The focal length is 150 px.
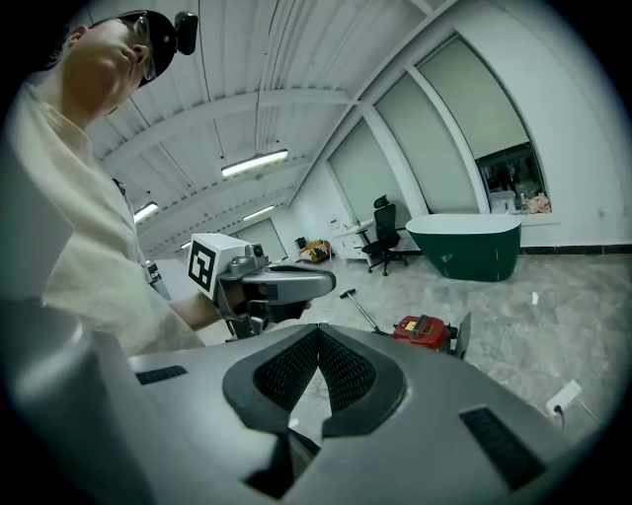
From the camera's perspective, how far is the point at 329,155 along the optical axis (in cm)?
312.1

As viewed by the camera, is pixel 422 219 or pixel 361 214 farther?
pixel 361 214

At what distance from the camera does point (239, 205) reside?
4273mm

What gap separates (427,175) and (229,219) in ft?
16.82

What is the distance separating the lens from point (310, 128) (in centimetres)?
231.7

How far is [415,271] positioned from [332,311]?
1.27m

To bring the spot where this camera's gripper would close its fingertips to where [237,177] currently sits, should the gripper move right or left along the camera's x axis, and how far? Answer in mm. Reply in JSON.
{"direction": "left", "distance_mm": 1668}

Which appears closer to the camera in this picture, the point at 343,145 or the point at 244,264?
the point at 244,264

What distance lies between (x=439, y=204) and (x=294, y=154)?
3020 millimetres

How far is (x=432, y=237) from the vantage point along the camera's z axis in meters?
1.29

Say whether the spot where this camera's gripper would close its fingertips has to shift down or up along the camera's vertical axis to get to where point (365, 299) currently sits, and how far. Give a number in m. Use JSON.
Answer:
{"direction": "down", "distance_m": 0.567}

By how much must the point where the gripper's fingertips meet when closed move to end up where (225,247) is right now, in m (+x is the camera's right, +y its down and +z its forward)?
(-0.096, -0.058, 0.047)

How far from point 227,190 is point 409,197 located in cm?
376.0

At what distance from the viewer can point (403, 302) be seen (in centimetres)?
142.0

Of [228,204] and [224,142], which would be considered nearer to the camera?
[224,142]

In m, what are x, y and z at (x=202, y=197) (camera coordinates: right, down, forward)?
(-2.326, -1.103, 2.533)

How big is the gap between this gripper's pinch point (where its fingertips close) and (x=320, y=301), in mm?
2309

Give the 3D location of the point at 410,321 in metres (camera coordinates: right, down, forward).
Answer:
(0.508, 0.378, 0.689)

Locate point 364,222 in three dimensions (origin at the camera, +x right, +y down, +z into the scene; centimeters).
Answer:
(96.8, -58.2, 287.9)

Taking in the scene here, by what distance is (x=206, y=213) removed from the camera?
11.771ft

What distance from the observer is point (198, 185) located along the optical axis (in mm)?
2306

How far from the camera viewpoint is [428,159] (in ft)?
5.17

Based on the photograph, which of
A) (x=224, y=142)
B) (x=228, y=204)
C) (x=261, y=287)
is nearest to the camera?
(x=261, y=287)

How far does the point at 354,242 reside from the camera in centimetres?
292.7

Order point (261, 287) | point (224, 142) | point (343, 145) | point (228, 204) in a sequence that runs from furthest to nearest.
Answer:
point (228, 204), point (343, 145), point (224, 142), point (261, 287)

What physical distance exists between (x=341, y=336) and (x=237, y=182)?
138.36 inches

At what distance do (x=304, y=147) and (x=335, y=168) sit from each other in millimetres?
868
